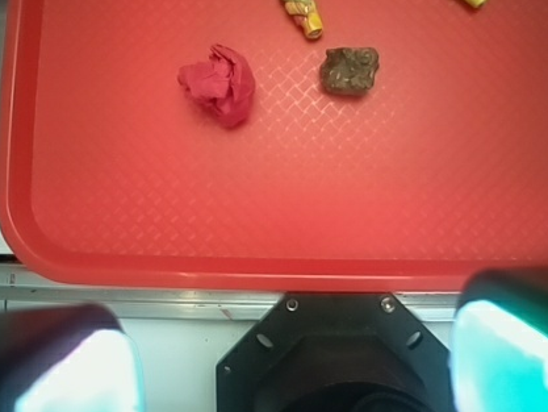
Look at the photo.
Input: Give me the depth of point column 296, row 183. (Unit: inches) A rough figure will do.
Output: The camera is 11 in from point column 296, row 183.
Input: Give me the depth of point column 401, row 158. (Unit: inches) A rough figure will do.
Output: The camera is 11 in from point column 401, row 158.
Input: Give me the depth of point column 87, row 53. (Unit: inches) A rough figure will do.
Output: The camera is 11 in from point column 87, row 53.
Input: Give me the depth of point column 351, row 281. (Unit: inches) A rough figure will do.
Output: The camera is 11 in from point column 351, row 281.
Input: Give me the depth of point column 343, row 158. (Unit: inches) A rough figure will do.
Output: The camera is 11 in from point column 343, row 158.
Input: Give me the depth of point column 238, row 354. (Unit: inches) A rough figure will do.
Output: The camera is 11 in from point column 238, row 354.
